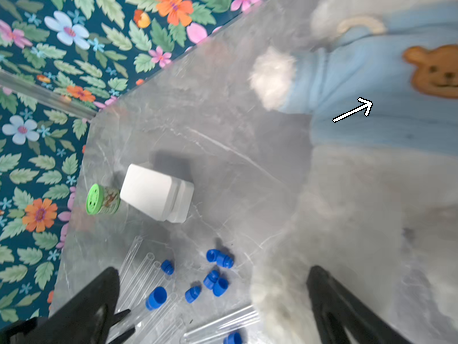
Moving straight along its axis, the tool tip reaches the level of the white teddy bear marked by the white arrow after 8.1 centimetres.
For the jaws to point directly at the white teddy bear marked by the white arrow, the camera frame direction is up.
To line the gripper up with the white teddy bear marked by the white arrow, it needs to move 11.4 centimetres to the right.
